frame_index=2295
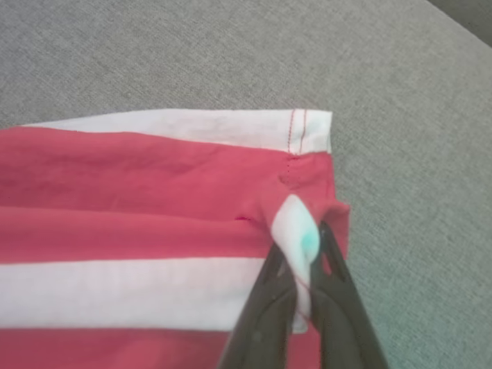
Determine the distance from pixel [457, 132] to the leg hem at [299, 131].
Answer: 7.9 cm
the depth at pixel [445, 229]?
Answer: 14.4 cm
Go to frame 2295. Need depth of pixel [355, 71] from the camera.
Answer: 16.8 cm
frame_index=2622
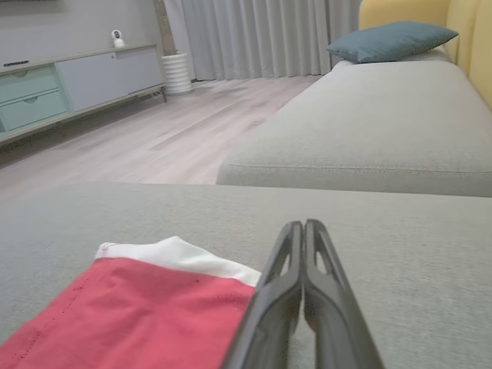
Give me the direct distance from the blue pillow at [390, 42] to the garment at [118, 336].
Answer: 163.6 cm
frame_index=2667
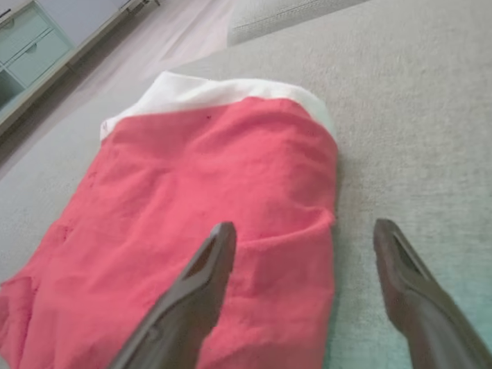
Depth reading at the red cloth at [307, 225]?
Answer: 12.6 cm
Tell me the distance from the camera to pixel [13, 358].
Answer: 14.4 cm
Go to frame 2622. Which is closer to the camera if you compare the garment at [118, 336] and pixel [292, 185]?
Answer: the garment at [118, 336]
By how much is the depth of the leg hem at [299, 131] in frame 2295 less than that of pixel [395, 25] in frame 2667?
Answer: 7.9 cm
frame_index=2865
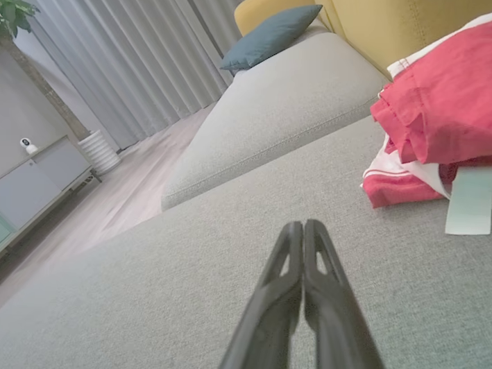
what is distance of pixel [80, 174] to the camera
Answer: 316.7 cm
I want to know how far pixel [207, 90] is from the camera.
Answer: 399.4 cm
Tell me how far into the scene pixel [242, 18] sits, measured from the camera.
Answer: 283.4 cm
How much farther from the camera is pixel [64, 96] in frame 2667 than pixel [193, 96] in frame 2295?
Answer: 220.1 cm
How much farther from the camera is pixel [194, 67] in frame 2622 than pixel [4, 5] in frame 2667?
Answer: 199.7 cm
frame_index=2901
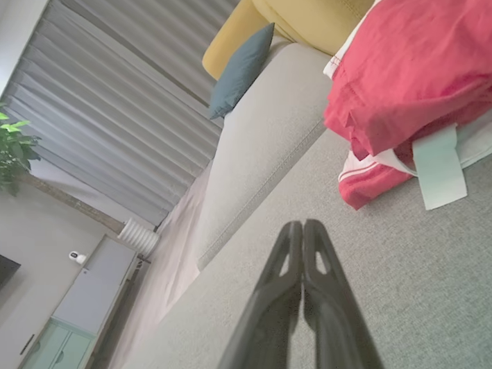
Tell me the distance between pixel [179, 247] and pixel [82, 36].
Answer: 245.4 cm
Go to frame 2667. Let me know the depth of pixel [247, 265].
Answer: 11.9 cm
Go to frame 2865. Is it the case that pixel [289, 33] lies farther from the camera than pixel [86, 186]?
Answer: no
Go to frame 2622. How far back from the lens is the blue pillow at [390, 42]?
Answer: 148.2 cm
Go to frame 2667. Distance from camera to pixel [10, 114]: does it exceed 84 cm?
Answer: yes
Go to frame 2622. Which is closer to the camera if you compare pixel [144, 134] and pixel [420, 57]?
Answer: pixel [420, 57]
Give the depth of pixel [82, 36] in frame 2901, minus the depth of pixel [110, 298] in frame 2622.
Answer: 351.9 cm
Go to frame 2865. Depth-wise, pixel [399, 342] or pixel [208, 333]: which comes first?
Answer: pixel [399, 342]
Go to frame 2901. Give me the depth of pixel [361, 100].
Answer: 22.2 cm
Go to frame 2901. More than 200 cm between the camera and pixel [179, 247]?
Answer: yes
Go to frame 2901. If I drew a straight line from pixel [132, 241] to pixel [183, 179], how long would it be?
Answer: 100.1 cm
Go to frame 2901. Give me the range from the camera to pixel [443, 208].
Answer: 18.4 cm
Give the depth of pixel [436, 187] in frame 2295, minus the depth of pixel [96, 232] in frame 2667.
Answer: -2.3 cm
